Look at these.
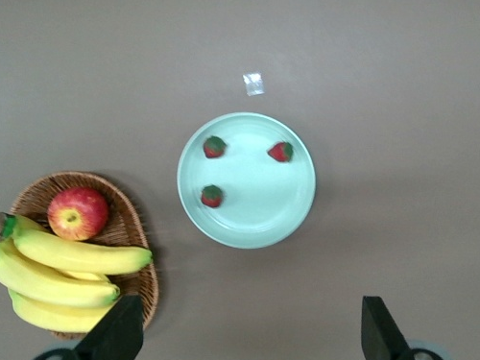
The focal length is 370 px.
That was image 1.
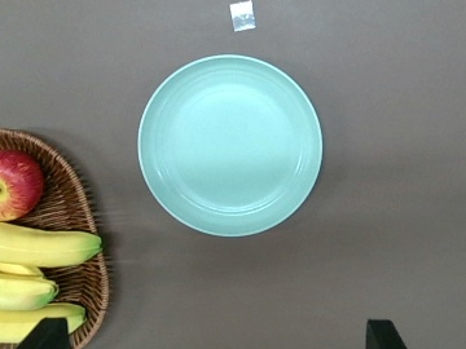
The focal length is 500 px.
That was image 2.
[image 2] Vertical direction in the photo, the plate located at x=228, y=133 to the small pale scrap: up.
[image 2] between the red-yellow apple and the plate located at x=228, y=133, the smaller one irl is the red-yellow apple.
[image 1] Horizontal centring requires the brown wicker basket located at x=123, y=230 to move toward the right.
